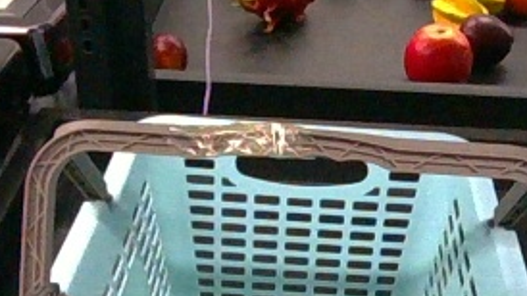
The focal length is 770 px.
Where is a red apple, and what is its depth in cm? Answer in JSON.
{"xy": [437, 50], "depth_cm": 109.4}
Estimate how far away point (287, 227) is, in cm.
68.6
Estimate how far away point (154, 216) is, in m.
0.652
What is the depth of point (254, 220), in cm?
68.4
